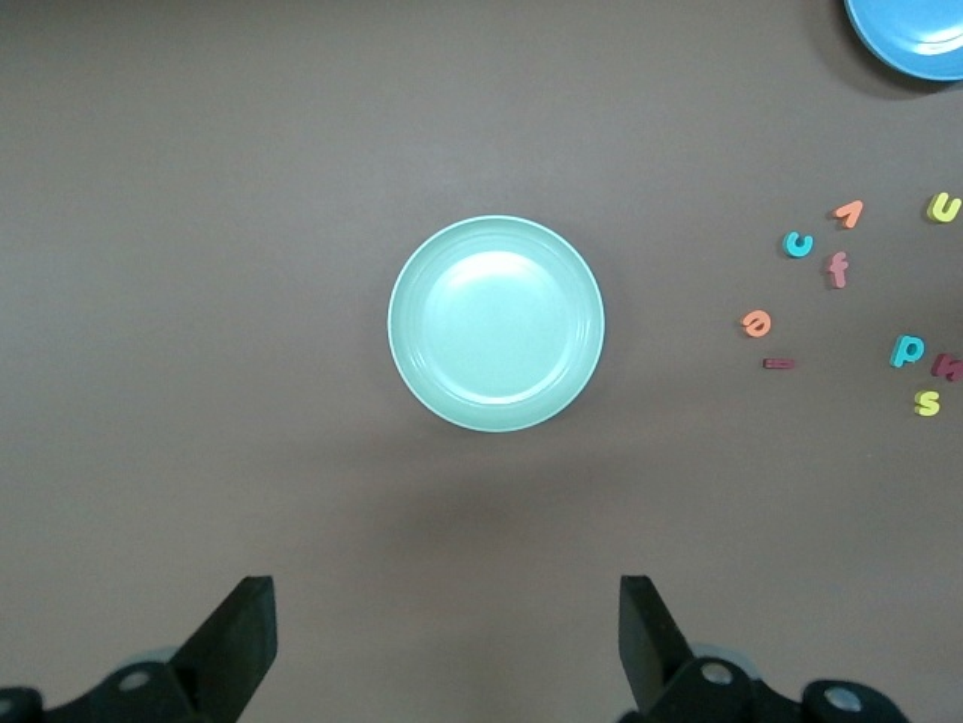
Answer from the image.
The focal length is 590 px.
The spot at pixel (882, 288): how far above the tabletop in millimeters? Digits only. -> 0
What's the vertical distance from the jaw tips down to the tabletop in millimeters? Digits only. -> 404
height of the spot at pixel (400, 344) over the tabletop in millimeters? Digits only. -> 17
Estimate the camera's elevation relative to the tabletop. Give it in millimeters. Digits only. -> 559
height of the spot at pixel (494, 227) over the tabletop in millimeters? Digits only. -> 18
